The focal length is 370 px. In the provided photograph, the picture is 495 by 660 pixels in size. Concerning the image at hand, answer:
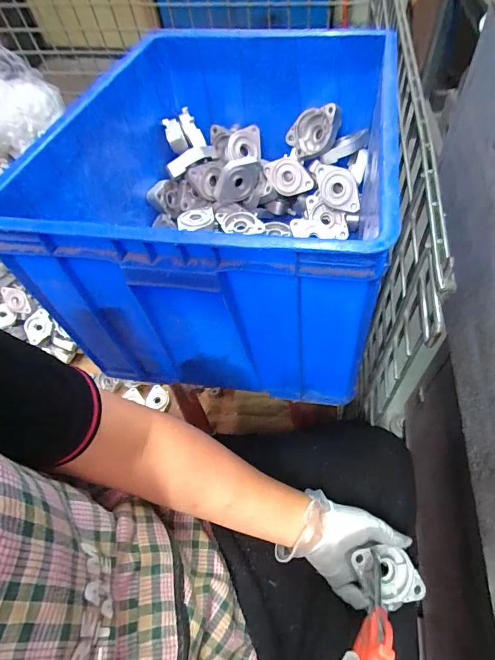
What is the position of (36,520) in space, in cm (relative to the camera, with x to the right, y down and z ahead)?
(-11.8, 11.0, 21.9)

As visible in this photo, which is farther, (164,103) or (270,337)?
(164,103)

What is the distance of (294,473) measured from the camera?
18.01 inches

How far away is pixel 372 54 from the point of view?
2.070 feet

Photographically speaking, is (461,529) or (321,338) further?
(461,529)

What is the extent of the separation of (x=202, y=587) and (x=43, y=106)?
4.302ft

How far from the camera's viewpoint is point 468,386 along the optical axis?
0.38m

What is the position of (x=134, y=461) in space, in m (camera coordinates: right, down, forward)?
(-0.101, 0.122, 0.345)

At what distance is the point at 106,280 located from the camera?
16.37 inches

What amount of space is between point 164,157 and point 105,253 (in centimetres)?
40.1

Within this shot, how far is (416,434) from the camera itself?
85.3 cm

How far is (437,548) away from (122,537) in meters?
0.66

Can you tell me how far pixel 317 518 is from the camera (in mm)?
393

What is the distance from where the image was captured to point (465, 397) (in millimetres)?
384

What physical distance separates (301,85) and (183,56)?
0.21m

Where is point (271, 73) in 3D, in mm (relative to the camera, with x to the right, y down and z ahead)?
(48, -436, 683)

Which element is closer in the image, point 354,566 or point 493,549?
point 493,549

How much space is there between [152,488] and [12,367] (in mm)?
164

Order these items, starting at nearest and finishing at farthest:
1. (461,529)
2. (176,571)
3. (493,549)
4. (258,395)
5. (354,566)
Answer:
(493,549), (176,571), (354,566), (461,529), (258,395)

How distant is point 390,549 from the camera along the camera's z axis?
42.6 cm

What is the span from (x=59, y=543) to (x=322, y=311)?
0.29 meters

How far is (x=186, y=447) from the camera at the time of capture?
0.37 meters

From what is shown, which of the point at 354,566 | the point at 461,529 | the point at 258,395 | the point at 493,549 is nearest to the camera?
the point at 493,549
